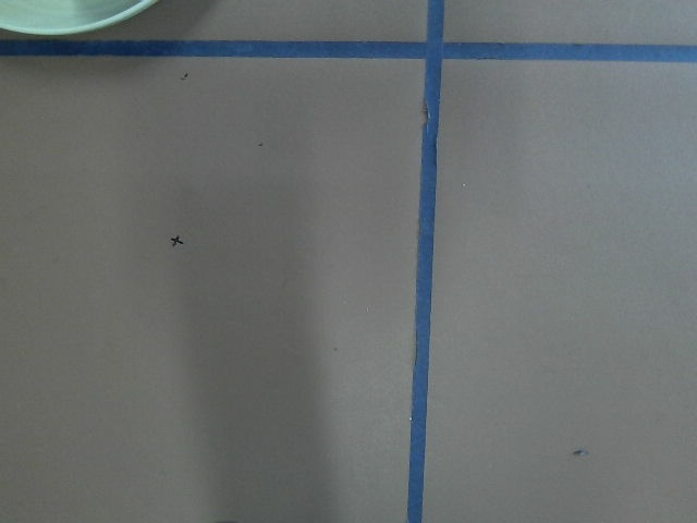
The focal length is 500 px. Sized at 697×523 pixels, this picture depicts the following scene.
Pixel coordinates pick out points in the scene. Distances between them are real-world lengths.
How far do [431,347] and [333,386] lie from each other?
0.072 metres

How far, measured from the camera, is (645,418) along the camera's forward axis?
33.9cm

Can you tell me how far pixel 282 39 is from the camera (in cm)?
32.1

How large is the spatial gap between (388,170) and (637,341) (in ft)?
0.657

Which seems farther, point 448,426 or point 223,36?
point 448,426

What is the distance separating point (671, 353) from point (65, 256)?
41.2cm

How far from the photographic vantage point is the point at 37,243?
13.47 inches

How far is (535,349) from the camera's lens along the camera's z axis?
337 millimetres

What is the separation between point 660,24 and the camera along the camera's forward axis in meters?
0.312

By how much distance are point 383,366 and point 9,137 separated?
0.294 metres

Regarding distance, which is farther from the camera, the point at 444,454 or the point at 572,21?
the point at 444,454

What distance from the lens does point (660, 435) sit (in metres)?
0.340

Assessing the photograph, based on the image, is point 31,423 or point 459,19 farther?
point 31,423

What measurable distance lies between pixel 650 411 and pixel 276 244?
0.276 meters

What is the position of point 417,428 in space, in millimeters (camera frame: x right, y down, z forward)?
(47, 116, 346)

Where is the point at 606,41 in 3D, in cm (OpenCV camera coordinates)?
(16.0, -13.6, 31.4)

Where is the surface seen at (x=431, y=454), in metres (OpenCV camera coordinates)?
(0.057, 0.134, 0.347)

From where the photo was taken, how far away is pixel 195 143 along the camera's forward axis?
331 millimetres

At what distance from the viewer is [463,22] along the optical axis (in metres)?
0.316

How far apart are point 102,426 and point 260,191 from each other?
0.658ft

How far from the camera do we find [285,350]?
343 millimetres
